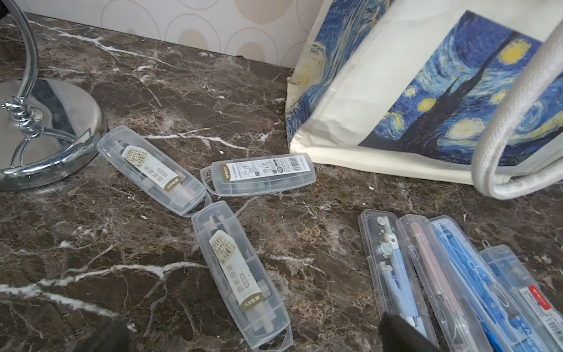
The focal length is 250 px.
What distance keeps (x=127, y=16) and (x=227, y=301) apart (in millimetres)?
480

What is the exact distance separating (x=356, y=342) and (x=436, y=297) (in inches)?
3.73

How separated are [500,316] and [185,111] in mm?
426

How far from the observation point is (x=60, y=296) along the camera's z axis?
183 millimetres

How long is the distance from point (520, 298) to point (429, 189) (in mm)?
146

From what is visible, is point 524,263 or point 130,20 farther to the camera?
point 130,20

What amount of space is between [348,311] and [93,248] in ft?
0.815

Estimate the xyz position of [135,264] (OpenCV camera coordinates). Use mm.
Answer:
(-135, 77, 215)

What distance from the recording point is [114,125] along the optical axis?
0.971 feet

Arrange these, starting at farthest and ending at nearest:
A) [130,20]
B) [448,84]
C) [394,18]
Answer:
[130,20] > [448,84] > [394,18]

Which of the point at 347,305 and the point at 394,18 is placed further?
the point at 347,305

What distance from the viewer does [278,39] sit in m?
0.480

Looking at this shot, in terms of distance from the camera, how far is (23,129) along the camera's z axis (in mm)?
234

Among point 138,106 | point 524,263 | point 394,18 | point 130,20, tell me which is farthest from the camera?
point 130,20

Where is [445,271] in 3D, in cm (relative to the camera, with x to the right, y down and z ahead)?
(17.9, 10.0, 29.7)

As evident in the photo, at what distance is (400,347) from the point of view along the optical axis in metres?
0.085

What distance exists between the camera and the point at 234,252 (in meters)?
0.230

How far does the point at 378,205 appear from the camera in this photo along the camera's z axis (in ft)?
1.127

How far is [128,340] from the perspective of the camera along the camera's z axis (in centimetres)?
8.9

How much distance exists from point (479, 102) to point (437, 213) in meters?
0.164

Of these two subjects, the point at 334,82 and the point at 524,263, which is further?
the point at 524,263

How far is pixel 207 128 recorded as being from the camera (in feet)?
1.105

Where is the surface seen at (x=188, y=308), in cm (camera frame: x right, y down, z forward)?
(-8.2, 11.0, 20.8)
